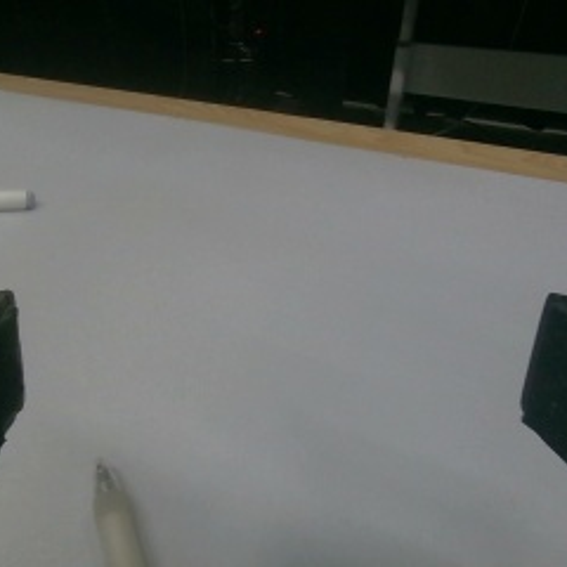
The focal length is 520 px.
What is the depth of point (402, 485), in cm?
17.9
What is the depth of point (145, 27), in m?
1.434
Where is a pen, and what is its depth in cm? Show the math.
Position in the image: (116, 523)
Opposite edges: (96, 519), (135, 510)
Span in the image = √((135 - 96)² + (519 - 510)²) = 40 px
True span ≈ 1.3 cm
Distance from the camera = focal length × true span / span in the image = 520 × 1.3 / 40 = 16.9 cm
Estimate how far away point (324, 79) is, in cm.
175.3
